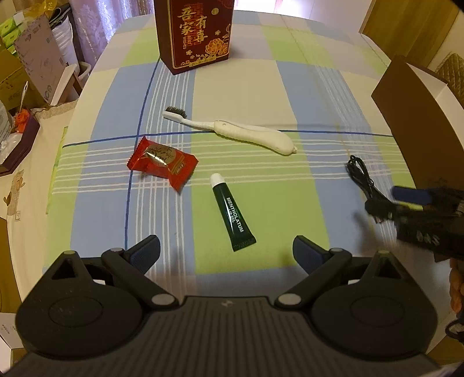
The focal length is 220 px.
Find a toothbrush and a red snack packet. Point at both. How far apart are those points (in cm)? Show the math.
Toothbrush: at (276, 140), depth ≈ 26.2 cm
Red snack packet: at (155, 159), depth ≈ 21.8 cm
Offset in the image plane ≈ 13.9 cm
Depth offset = 26.2 - 21.8 = 4.4 cm
Distance = sqrt(offset in the image plane^2 + depth offset^2) = sqrt(13.9^2 + 4.4^2) = 14.6 cm
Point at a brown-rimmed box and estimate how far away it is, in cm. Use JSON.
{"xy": [192, 30], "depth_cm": 25.6}
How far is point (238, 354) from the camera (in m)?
0.039
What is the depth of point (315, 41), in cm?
41.9
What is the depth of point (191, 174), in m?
0.249
